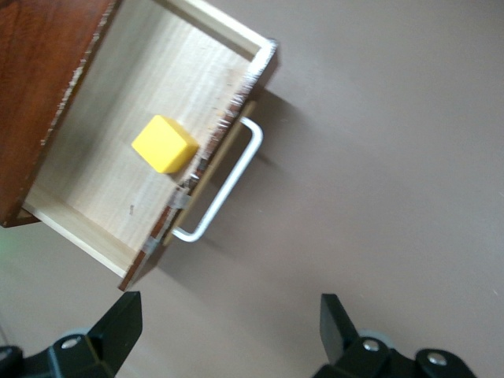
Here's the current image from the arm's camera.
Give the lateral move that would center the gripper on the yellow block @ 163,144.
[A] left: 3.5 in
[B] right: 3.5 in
A
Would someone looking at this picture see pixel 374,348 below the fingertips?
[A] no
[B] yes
B
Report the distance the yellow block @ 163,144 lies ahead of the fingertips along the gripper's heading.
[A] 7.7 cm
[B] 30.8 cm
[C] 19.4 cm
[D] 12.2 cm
C
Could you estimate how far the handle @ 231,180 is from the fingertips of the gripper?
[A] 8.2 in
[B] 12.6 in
A
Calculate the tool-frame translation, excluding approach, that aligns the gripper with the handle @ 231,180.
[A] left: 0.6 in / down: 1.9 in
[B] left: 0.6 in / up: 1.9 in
B
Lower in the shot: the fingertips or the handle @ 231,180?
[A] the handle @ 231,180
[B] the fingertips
B
